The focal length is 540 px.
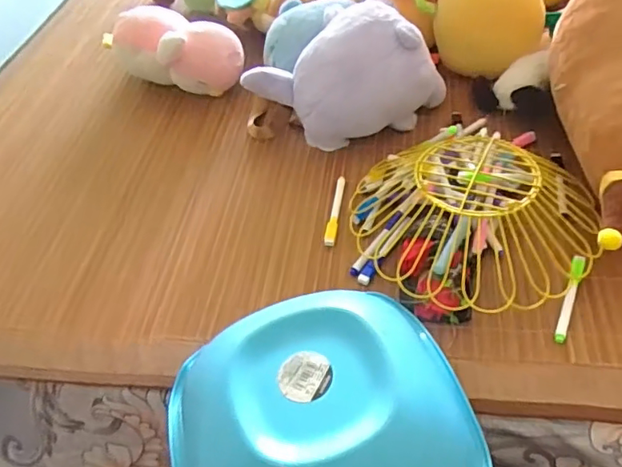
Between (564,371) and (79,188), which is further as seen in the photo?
(79,188)

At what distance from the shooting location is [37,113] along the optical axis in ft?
2.986

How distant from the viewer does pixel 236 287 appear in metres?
0.625

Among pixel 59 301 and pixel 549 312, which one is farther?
pixel 59 301

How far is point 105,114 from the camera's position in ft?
2.936

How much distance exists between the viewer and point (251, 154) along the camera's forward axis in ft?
2.535

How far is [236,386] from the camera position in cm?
43.2

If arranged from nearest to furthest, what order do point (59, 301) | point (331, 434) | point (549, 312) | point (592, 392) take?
1. point (331, 434)
2. point (592, 392)
3. point (549, 312)
4. point (59, 301)

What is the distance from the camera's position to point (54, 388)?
1.938 feet

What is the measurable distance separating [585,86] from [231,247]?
1.514 feet

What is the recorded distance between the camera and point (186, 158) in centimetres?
79.5

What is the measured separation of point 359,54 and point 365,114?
7.8 cm

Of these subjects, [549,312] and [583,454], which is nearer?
[583,454]

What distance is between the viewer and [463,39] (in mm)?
788

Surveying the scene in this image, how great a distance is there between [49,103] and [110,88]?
0.105 m

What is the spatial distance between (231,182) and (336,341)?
1.154 ft

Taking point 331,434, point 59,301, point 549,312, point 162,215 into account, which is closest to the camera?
point 331,434

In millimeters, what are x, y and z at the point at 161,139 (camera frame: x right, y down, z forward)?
(-229, -144, 830)

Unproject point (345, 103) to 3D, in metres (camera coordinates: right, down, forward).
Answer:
(0.045, -0.169, 0.692)

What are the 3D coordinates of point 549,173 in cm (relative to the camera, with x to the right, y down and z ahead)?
(30.9, -7.8, 67.9)

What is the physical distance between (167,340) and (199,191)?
22.4 cm

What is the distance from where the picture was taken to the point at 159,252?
2.227ft

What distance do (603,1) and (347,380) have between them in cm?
52.4
